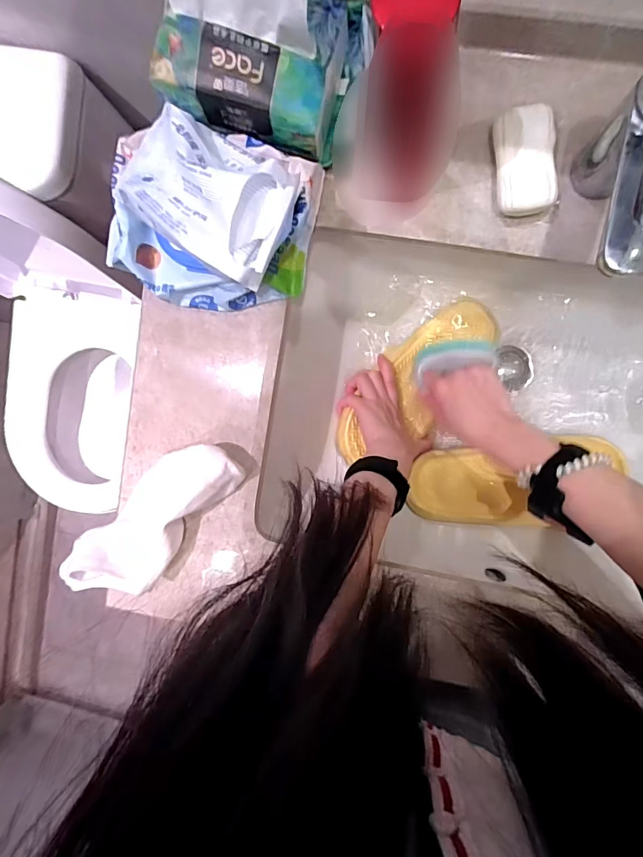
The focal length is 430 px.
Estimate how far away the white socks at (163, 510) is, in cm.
41.6
